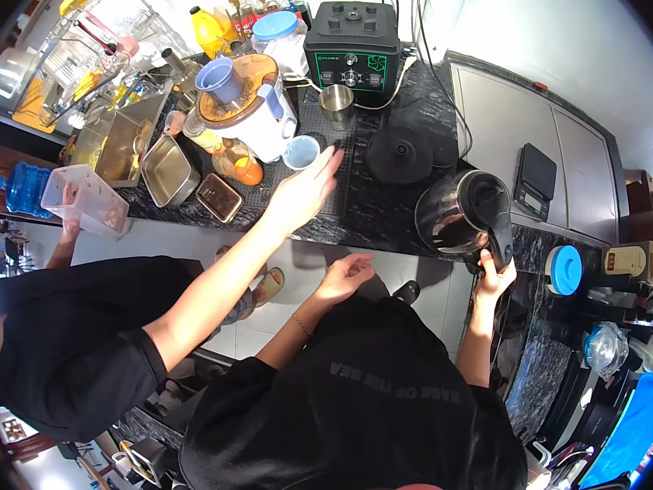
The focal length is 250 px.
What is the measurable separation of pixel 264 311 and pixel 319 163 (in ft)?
4.11

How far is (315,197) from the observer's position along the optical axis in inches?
15.39

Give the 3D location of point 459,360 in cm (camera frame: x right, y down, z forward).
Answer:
(24.8, 21.3, 38.2)

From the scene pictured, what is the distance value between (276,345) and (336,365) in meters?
0.15

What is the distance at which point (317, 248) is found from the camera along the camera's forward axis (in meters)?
1.41

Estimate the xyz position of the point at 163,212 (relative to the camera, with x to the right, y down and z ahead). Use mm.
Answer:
(-487, -99, 632)

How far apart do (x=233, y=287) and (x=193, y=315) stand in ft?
0.24

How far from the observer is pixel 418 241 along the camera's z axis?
0.53m

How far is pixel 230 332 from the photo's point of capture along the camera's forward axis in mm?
1458

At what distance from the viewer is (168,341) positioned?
27.1 cm

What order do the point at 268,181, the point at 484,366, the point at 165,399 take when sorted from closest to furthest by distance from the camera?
the point at 484,366, the point at 268,181, the point at 165,399

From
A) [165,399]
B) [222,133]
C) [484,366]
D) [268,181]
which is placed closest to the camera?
[484,366]

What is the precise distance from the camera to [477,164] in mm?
529

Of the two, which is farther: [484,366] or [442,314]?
[442,314]

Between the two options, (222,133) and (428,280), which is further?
(428,280)

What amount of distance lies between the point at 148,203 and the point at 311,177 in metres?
0.61

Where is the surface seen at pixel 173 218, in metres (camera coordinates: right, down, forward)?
(-0.439, -0.079, 0.620)

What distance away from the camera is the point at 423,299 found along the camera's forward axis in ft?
4.39

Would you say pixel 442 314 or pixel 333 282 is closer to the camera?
pixel 333 282

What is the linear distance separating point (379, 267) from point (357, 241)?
2.921 ft

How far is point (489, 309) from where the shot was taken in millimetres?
359

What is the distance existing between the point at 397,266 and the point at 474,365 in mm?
1035

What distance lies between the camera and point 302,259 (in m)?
1.44
